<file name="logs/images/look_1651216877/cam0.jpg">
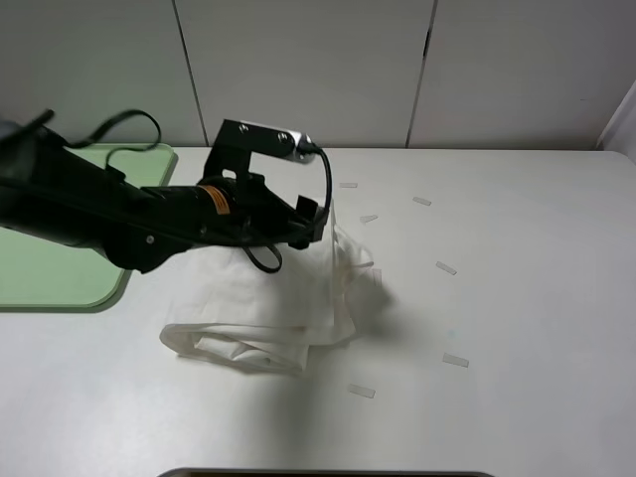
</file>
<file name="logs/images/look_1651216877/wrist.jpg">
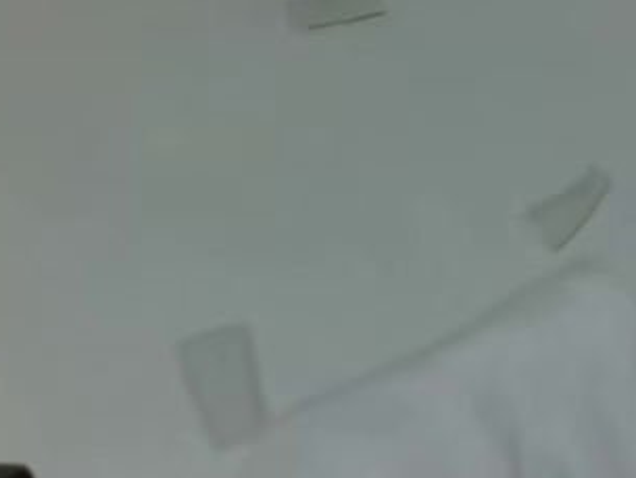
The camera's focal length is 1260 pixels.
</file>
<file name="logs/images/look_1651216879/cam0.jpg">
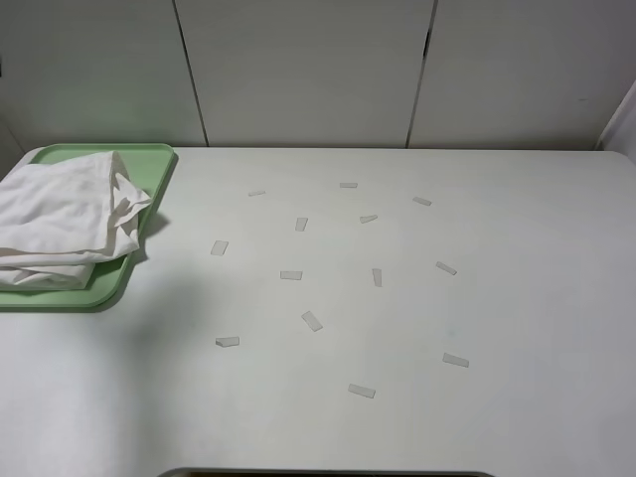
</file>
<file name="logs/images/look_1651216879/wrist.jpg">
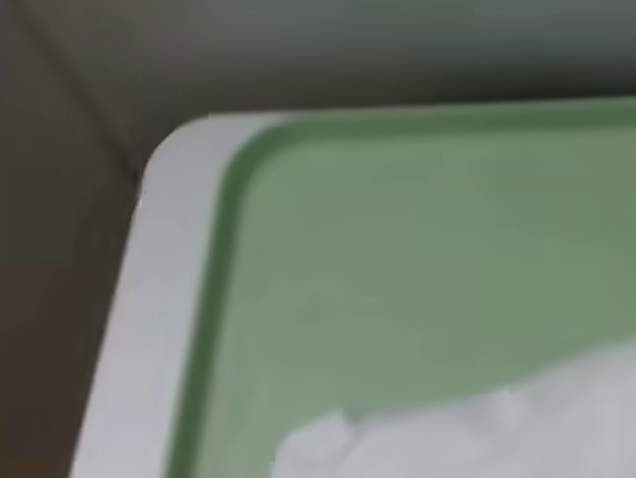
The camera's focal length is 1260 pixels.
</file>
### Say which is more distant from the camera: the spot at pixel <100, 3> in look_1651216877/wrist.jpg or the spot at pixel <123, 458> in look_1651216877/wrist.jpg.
The spot at pixel <100, 3> in look_1651216877/wrist.jpg.

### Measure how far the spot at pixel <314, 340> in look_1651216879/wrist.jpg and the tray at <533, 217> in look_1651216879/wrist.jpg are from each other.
10.3 cm.

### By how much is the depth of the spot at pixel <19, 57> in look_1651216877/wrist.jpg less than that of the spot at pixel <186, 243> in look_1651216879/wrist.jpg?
15.5 cm.

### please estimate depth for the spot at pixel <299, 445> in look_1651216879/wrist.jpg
45.3 cm.

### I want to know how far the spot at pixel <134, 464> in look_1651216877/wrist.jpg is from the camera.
29.6 cm.

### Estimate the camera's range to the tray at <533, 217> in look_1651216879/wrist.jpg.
51.0 cm.

